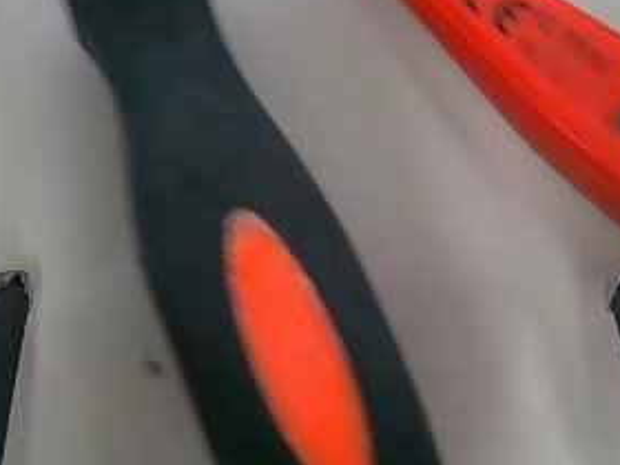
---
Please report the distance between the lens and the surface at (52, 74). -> Around 11.5 centimeters
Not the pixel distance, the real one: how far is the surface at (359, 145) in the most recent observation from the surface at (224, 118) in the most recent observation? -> Around 2.2 centimeters
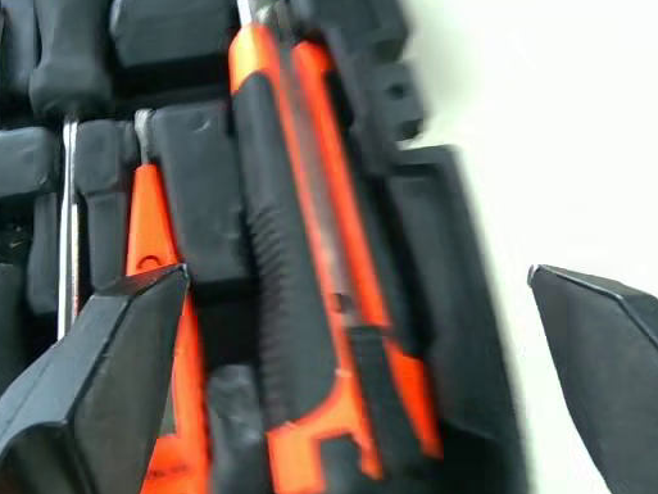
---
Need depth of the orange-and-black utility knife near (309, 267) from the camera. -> Around 11.4 centimeters
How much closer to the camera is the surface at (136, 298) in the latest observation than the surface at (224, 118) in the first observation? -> 2.7 centimeters
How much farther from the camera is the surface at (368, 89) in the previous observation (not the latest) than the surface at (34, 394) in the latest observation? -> 6.0 centimeters
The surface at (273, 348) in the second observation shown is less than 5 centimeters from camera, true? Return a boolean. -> False
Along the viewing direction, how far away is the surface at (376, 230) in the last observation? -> Around 12.7 centimeters
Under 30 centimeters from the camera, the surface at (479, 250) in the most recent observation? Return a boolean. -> True
